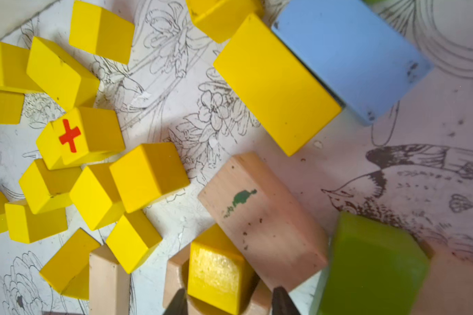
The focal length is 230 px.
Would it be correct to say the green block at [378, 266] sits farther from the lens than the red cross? no
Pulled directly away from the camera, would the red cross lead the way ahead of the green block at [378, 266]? yes
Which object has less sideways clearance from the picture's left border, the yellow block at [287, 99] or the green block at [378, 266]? the yellow block
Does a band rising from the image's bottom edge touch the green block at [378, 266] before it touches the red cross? yes
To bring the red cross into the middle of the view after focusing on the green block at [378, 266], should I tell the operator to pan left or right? left
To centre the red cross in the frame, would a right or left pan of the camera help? left
